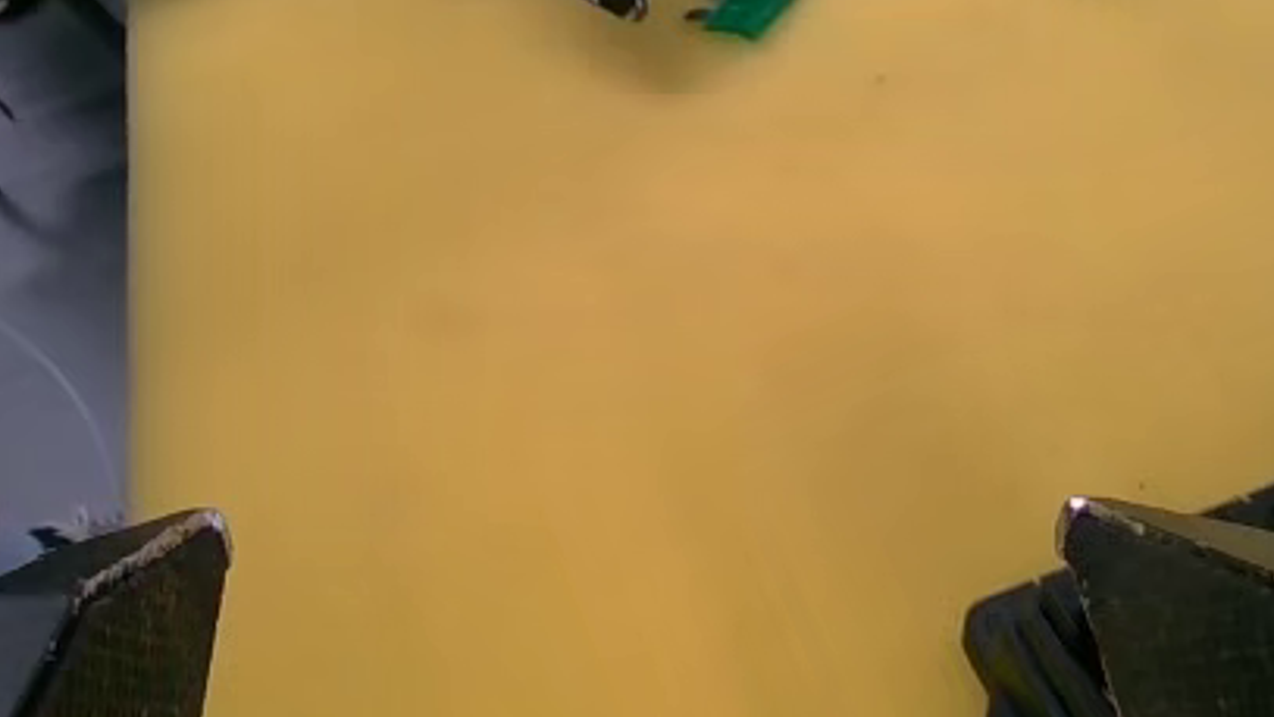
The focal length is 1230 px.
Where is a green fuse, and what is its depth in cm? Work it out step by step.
Pixel: (743, 7)
Edge pixels: (696, 10), (784, 10)
Span in pixels = 784 - 696 = 88 px
Physical span: about 1.8 cm
Distance from the camera = focal length * physical span / span in pixels = 1230 * 1.8 / 88 = 25.2 cm
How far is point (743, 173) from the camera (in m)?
0.226
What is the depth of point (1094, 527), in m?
0.102
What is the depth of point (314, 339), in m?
0.226
